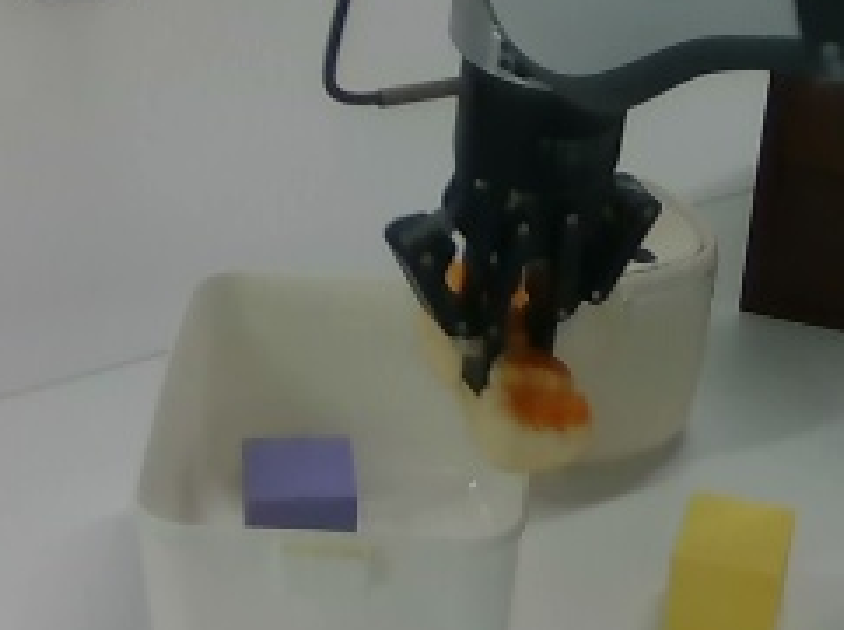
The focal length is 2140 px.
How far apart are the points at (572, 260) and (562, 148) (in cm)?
8.3
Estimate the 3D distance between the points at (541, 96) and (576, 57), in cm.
16.1
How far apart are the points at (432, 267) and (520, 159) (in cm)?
6.8
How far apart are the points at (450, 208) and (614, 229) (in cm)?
9.1
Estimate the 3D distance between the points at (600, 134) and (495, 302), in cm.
10.5
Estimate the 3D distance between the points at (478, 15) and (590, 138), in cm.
7.3
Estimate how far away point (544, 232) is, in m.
0.968
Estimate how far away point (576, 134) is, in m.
0.907
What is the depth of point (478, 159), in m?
0.921
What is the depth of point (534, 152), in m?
0.908
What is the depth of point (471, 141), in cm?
92.0
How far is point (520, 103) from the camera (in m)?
0.895
